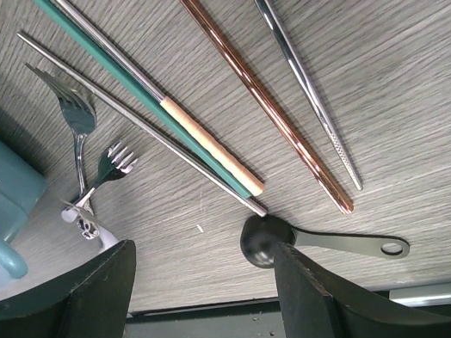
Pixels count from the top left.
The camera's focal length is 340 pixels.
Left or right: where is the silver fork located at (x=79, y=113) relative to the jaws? Confirmed: left.
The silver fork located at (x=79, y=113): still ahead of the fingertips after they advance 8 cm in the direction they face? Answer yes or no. Yes
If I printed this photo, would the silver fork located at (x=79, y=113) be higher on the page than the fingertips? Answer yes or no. Yes.
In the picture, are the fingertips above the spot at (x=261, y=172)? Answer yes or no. No.
